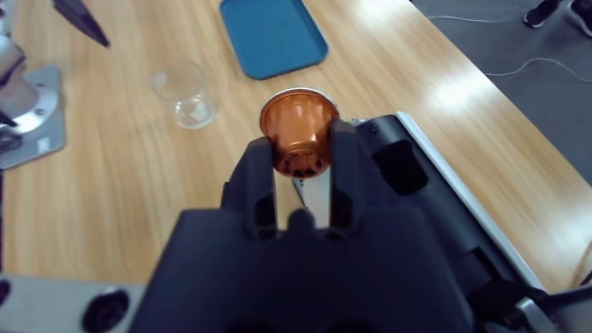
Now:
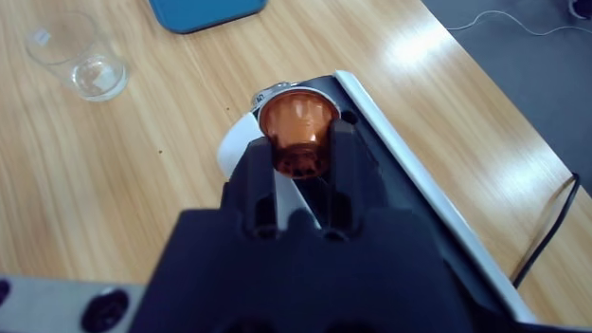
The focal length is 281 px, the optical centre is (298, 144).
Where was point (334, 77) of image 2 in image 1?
[395, 116]
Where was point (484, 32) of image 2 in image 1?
[532, 79]
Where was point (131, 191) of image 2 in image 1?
[213, 202]
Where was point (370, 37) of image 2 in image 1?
[417, 84]
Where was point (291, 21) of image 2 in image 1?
[347, 70]
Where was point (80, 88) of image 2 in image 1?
[180, 118]
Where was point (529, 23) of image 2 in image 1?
[579, 71]
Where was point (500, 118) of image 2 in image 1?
[543, 160]
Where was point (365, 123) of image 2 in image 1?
[419, 148]
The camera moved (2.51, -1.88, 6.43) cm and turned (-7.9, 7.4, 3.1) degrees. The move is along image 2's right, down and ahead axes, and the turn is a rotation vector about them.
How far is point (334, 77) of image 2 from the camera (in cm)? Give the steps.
Match in image 1: (395, 116)
Lens distortion: small
Without the rotation = (395, 116) rotated by (7.9, -7.4, -3.1) degrees = (355, 74)
Shift in x = 355 - 334 = 21 px
Pixels from centre = 355 - 298 = 57 px
Depth = (focal length * move right - pixels from centre * move ahead) / shift = (281 * 2.51 - 57 * 6.43) / 21 = (705.31 - 366.51) / 21 = 338.8 / 21 = 16.1 cm
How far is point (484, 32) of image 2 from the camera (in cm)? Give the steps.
Match in image 1: (532, 79)
Lens distortion: small
Without the rotation = (532, 79) rotated by (7.9, -7.4, -3.1) degrees = (480, 33)
Shift in x = 480 - 484 = -4 px, too small to triangulate
Depth ~ 149.5 cm
